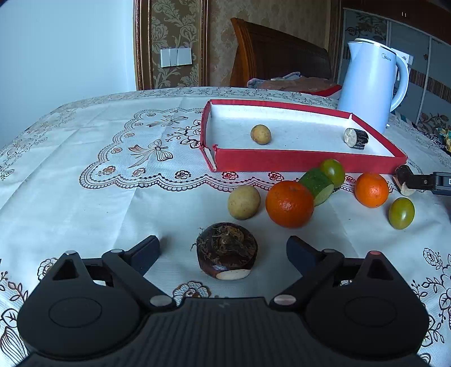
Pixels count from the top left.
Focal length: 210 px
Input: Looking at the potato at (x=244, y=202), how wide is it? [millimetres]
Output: About 29 millimetres.
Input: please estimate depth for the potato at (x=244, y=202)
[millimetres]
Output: About 175 millimetres.
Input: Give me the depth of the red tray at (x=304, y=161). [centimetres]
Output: About 23.1 centimetres.
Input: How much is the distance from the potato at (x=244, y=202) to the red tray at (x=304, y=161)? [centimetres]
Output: About 10.4 centimetres.
